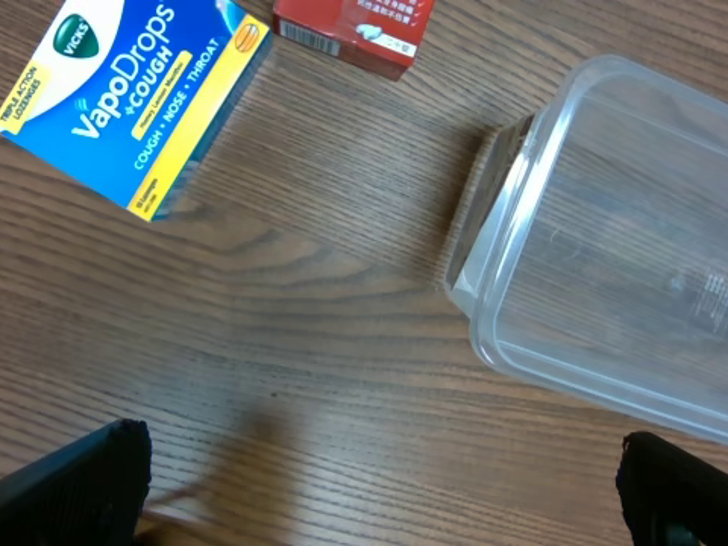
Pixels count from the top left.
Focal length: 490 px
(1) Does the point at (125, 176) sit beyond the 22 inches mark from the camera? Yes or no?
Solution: No
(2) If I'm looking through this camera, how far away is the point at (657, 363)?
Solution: 12.5 inches
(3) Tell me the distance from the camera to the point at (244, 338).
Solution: 11.2 inches
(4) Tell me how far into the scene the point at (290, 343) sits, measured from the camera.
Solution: 11.4 inches
